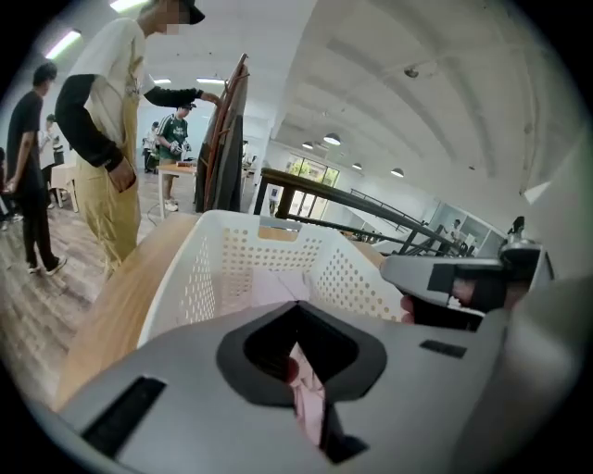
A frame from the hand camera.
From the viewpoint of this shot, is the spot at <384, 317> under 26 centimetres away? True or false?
True

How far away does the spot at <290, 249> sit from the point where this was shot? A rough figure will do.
28 centimetres

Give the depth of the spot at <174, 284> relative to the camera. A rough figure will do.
9 centimetres

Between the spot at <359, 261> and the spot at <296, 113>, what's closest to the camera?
The spot at <359, 261>

